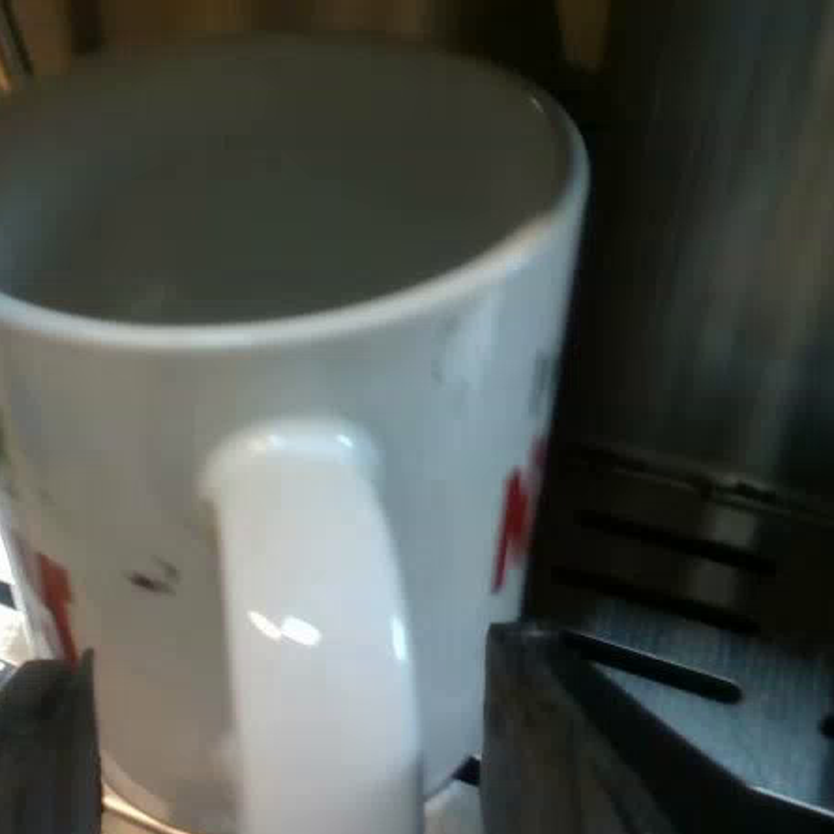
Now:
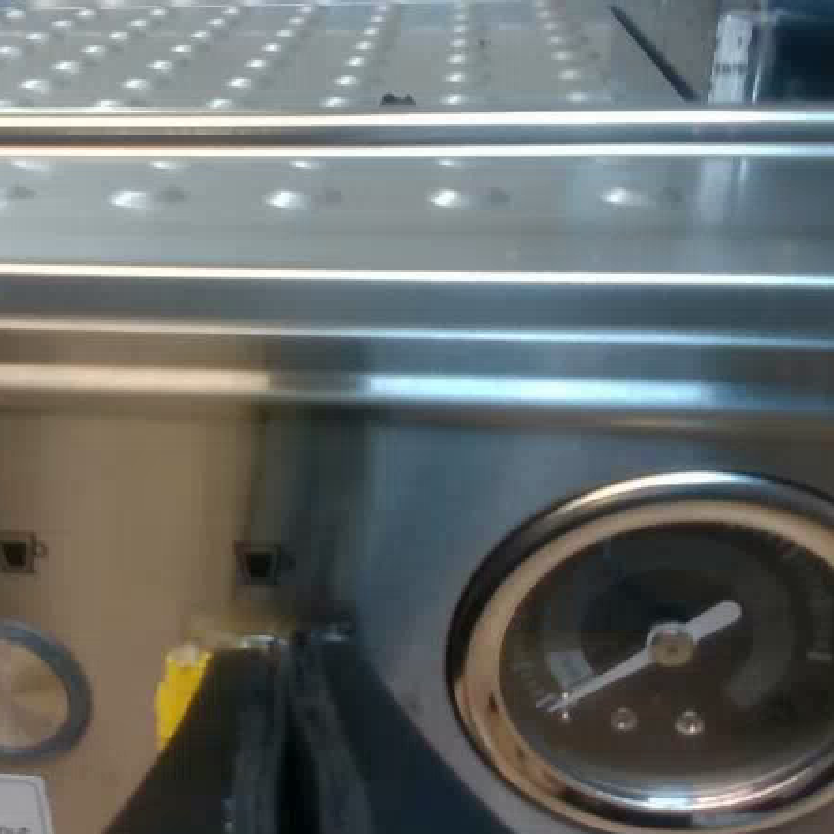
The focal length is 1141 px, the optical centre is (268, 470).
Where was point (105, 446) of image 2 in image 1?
out of view
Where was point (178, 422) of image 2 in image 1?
out of view
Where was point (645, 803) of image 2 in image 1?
out of view
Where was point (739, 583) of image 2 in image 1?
out of view
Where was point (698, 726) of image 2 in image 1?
out of view
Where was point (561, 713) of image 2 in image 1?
out of view
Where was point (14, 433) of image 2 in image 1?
out of view
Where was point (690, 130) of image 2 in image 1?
out of view
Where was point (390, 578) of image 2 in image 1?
out of view
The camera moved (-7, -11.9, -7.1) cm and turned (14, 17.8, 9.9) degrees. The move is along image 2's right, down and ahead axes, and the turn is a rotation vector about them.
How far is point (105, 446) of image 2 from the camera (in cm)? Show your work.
Match in image 1: out of view, so can't triangulate
Depth by eye ≈ 11.7 cm
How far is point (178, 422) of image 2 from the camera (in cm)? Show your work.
Match in image 1: out of view, so can't triangulate
Depth by eye ≈ 11.5 cm
